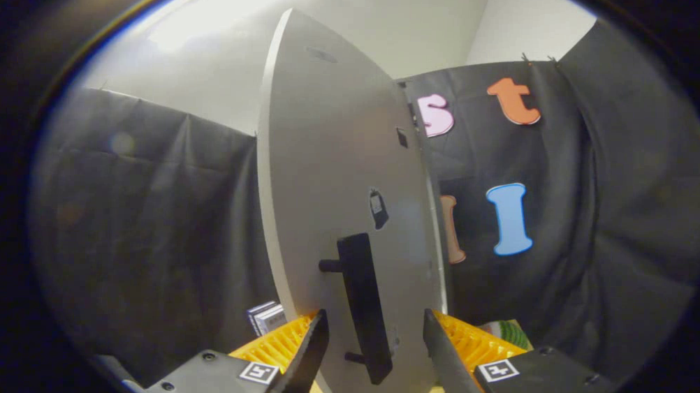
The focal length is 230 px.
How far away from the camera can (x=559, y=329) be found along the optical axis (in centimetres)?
48.3

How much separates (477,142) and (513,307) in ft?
2.59

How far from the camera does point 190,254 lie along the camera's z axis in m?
0.78

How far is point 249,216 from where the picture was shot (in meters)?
1.11

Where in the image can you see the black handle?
[365, 308]

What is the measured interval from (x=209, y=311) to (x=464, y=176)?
126.5 centimetres

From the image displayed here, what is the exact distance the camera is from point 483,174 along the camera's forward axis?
0.76m

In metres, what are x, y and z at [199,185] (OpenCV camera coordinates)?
(-0.699, -0.083, 0.894)

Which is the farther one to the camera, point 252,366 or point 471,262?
point 471,262

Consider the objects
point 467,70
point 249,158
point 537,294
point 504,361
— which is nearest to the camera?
point 504,361

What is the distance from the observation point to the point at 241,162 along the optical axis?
45.37 inches

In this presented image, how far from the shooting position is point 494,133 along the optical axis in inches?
28.47

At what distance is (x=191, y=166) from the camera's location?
862mm

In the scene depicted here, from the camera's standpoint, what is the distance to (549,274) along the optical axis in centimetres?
56.9

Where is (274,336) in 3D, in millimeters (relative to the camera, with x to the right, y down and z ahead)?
(-44, 82, 95)

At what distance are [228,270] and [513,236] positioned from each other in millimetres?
1220

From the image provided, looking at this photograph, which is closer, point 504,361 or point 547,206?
point 504,361

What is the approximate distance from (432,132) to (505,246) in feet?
1.98
